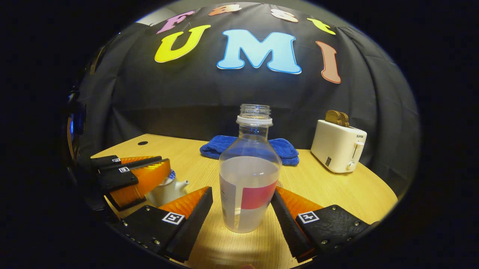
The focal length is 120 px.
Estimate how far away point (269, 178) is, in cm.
8.6
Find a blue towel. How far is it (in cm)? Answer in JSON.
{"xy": [211, 150], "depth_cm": 37.5}
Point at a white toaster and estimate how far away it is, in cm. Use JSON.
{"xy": [338, 141], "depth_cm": 25.5}
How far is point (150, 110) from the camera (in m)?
0.48
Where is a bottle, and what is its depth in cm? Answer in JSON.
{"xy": [250, 161], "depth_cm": 8.4}
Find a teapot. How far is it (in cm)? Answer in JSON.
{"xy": [168, 191], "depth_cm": 14.1}
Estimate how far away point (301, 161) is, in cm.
36.9
